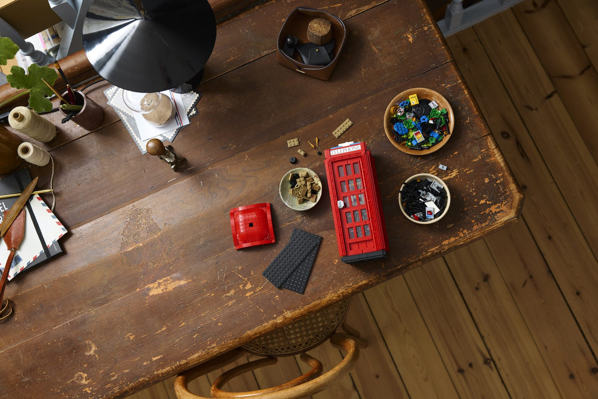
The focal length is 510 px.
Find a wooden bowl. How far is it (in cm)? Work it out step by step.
Pixel: (420, 95)
Opposite edges: (388, 138), (446, 100)
Apparent span = sqrt((446 - 388)^2 + (138 - 100)^2) = 69 px
Actual span: about 14.9 cm
Depth = focal length * actual span / apparent span = 510 * 14.9 / 69 = 110.1 cm
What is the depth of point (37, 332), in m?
1.147
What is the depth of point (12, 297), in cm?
116.6
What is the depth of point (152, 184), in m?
1.165
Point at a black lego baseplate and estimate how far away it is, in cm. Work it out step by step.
Pixel: (294, 262)
Opposite edges: (279, 287), (311, 233)
Apparent span = sqrt((311 - 279)^2 + (287 - 233)^2) = 63 px
Actual span: about 13.6 cm
Depth = focal length * actual span / apparent span = 510 * 13.6 / 63 = 110.1 cm
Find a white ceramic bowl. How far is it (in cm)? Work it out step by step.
Pixel: (436, 181)
Opposite edges: (421, 224), (431, 174)
Apparent span = sqrt((431 - 421)^2 + (224 - 174)^2) = 51 px
Actual span: about 10.6 cm
Depth = focal length * actual span / apparent span = 510 * 10.6 / 51 = 106.0 cm
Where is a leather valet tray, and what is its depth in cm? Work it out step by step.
Pixel: (301, 34)
Opposite edges: (302, 7), (319, 78)
Apparent span = sqrt((319 - 302)^2 + (78 - 7)^2) = 73 px
Actual span: about 16.2 cm
Depth = focal length * actual span / apparent span = 510 * 16.2 / 73 = 113.2 cm
